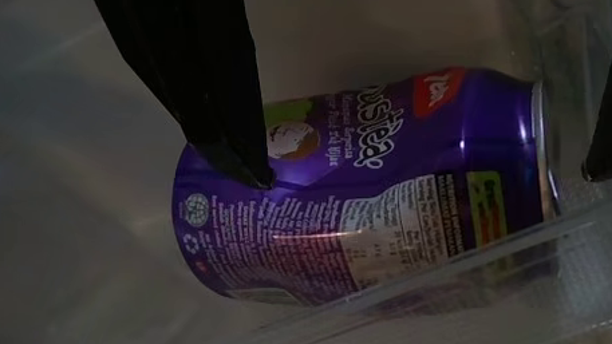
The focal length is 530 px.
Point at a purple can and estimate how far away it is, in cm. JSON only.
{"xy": [413, 172], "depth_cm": 12.0}
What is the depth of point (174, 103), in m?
0.08
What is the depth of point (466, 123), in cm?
11.6
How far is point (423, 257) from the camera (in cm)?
12.6
